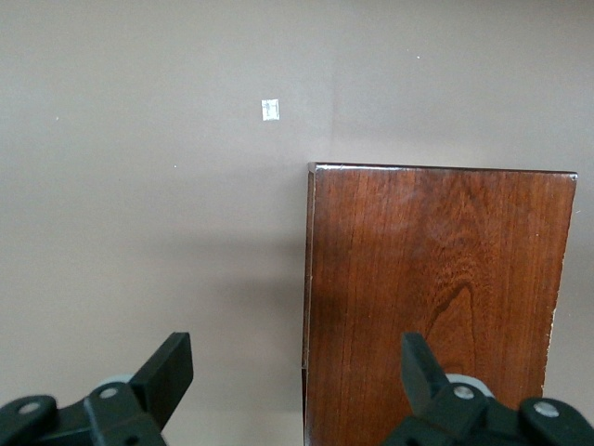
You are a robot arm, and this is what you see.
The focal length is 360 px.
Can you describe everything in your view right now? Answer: A reddish-brown wooden panel or box with visible grain and worn, chipped edges takes up much of the right side, against a plain greyish-beige surface. A small white square sits on that surface above and to the left of the wood. Two black gripper fingers reach in from the bottom corners, and soft shadows fall to the left of the wood.
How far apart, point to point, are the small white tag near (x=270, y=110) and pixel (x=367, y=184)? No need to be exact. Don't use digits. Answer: twenty-six centimetres
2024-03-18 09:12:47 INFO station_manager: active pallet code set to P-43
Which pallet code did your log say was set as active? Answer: P-43
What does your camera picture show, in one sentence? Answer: It shows a brown wood-grained object and a small white square on a plain greyish surface, with my two black gripper fingers at the bottom.
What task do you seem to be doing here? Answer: Possibly approaching the wooden object; it isn't clear
